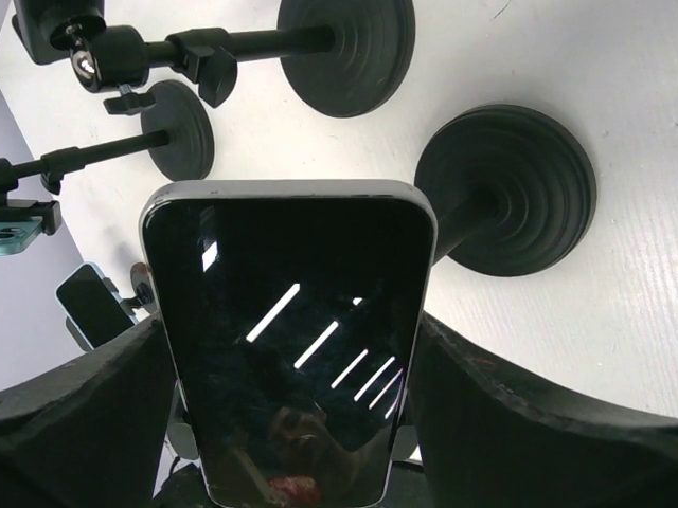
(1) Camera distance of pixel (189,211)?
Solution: around 10.3 cm
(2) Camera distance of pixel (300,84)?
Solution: around 35.8 cm
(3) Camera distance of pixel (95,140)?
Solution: around 61.7 cm
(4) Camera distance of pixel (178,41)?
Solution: around 22.4 cm
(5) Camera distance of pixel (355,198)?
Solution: around 10.4 cm
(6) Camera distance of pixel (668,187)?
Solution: around 25.8 cm
